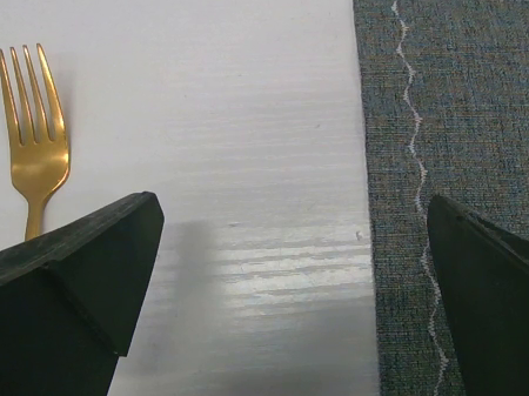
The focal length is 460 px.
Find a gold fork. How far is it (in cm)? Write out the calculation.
Location: (34, 140)
Edge pixels: (9, 144), (68, 138)
Apparent size = sqrt((68 - 9)**2 + (144 - 138)**2) = 59 px
Real size ~ 2.4 cm
Distance = focal length * real size / apparent size = 460 * 2.4 / 59 = 18.7 cm
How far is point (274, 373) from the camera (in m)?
0.162
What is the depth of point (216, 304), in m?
0.170
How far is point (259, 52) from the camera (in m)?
0.206
